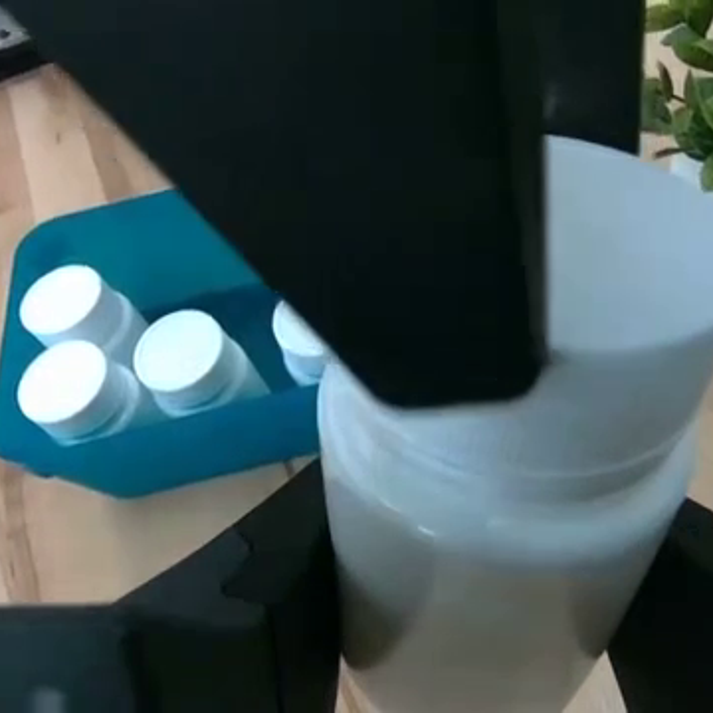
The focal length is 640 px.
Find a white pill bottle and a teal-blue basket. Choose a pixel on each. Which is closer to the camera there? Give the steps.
White pill bottle: pixel (506, 502), depth ~ 5.6 cm
Teal-blue basket: pixel (145, 238), depth ~ 31.2 cm
Comparison: 5.6 < 31.2
Answer: white pill bottle
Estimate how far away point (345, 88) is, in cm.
3.1
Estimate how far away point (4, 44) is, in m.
0.470
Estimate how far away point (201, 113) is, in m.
0.032
